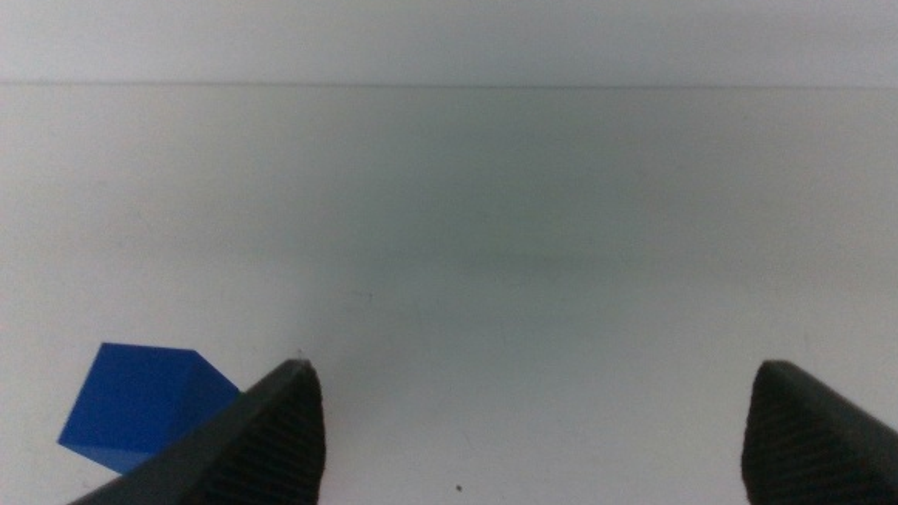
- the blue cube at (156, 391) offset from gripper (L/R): left: 6.3 in
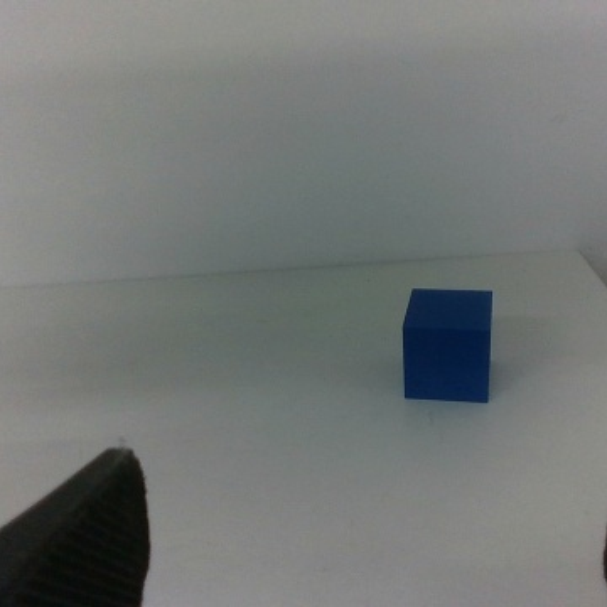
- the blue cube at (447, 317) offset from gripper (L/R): right: 2.3 in
